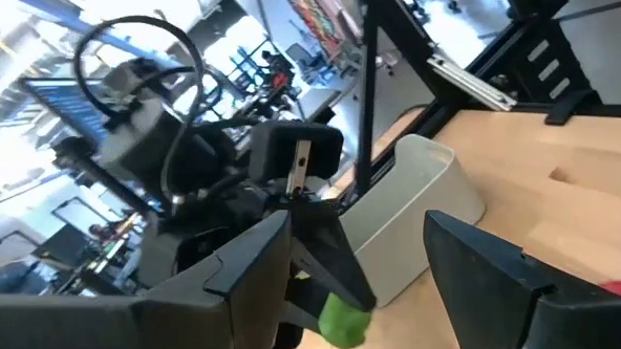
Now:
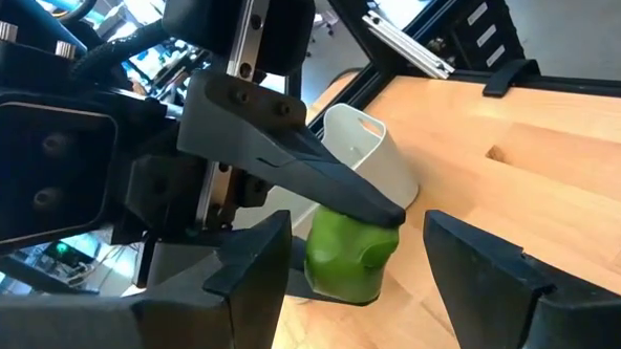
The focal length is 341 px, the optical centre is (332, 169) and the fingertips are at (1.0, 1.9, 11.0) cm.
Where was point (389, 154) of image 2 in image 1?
[456, 177]
